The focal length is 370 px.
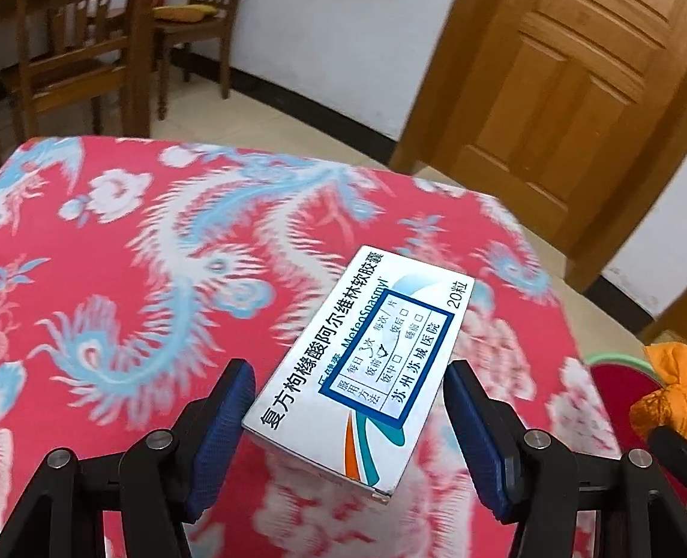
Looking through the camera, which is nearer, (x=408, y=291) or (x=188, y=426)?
(x=188, y=426)

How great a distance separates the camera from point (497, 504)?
0.067 m

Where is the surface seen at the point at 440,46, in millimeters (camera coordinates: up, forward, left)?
(844, 1122, -347)

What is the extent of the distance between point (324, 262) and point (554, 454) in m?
0.230

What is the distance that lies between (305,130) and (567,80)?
1.161 meters

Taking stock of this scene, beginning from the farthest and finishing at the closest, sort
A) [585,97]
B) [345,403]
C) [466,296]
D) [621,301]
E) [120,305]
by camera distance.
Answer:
[621,301] > [585,97] > [120,305] > [466,296] > [345,403]

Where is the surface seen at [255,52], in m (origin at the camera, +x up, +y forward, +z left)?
(1.112, 1.547, 0.439)

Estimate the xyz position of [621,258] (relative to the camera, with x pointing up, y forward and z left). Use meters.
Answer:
(0.075, 1.142, -1.078)

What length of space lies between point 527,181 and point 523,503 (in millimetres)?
1623

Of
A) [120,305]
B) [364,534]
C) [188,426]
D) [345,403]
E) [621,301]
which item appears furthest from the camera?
[621,301]

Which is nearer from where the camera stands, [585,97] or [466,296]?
[466,296]

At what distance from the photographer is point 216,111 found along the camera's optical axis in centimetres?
155.1

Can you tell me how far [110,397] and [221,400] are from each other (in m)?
0.125

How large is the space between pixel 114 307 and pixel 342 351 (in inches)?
6.61

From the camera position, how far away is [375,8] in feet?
3.832

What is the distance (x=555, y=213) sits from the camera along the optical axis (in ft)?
4.631

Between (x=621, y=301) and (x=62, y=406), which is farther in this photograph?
(x=621, y=301)

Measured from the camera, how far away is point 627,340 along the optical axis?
120.5cm

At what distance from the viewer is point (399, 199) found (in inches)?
14.59

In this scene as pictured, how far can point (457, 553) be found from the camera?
6.18 inches

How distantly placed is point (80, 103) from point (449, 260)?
6.577ft

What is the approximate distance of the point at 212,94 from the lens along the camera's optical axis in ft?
5.466

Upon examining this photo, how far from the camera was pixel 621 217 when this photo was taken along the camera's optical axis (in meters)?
1.067
